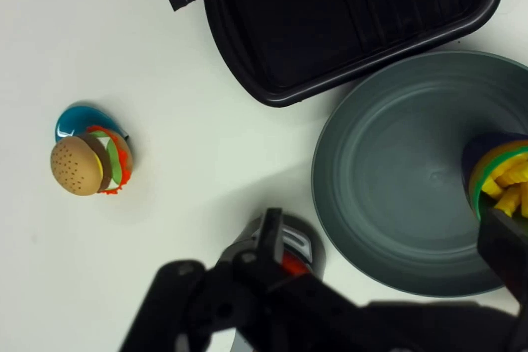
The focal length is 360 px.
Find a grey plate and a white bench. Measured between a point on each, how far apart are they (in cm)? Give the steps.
Grey plate: pixel (401, 193), depth ≈ 39.0 cm
White bench: pixel (177, 103), depth ≈ 40.9 cm
Gap across the image ≈ 26.6 cm
Depth gap = 40.9 − 39.0 = 1.9 cm
Total distance = √(gap across the image² + depth gap²) = √(26.6² + 1.9²) = 26.7 cm
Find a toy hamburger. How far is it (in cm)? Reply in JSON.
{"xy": [91, 163], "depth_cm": 37.9}
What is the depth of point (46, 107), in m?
0.442
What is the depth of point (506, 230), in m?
0.136
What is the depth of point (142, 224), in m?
0.474
